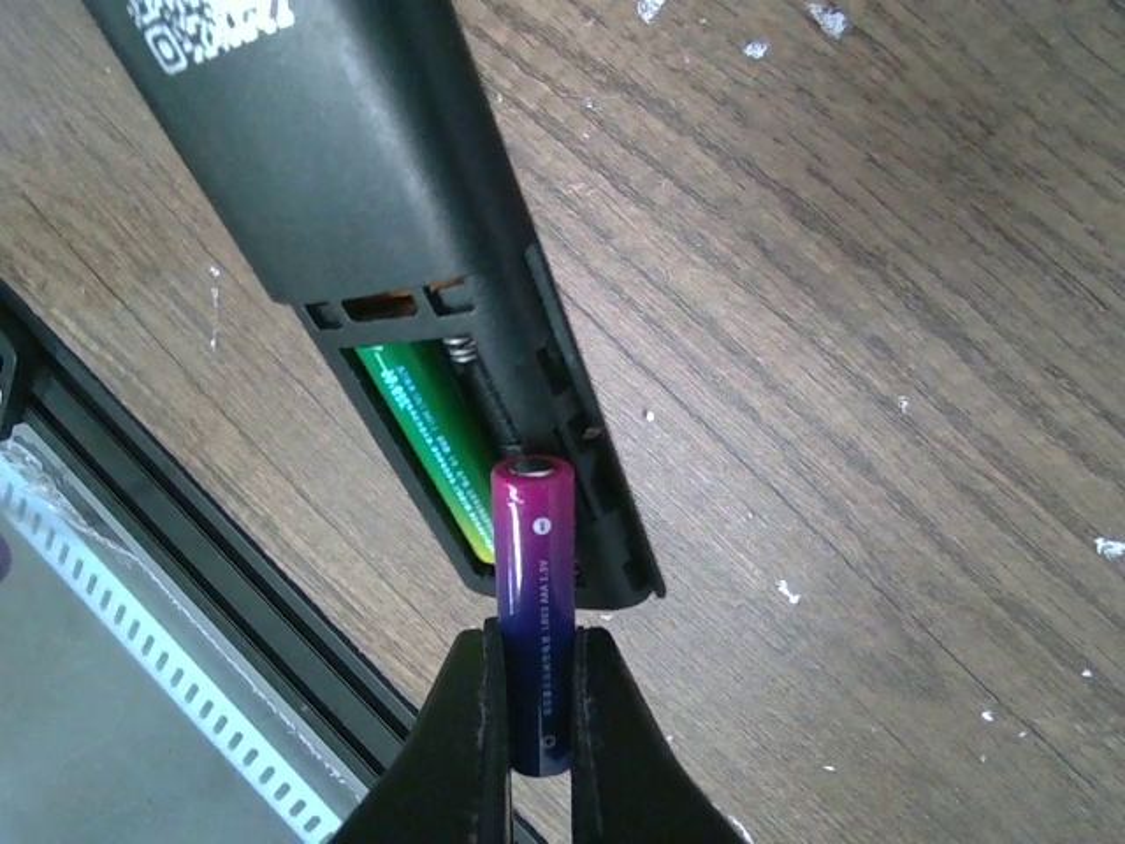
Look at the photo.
Query: By the rule that equal-sized things look smaller with distance, which of two equal-sized objects at these positions would seem largest, the green battery at x=433, y=449 or the black frame rail at x=195, y=581?
Result: the green battery
Query: If image x increased to the left instead, would the x of the remote at x=334, y=159 minus the x of the purple-blue battery at x=533, y=581 be positive or negative?
Result: positive
Query: If a robot wrongly reported which side of the purple-blue battery at x=533, y=581 the black frame rail at x=195, y=581 is on, what did it report, right or left?
Result: right
Query: If the items were listed from top to bottom as they appear in the image, would the black frame rail at x=195, y=581 come before the green battery at x=433, y=449?
Result: no
Query: Seen through the front of a slide of this image, which side holds the remote at x=334, y=159, right or left?
Result: left
Query: Which side of the black frame rail at x=195, y=581 do I nudge, left or right, so it ends up farther from the middle of the image?
Result: right
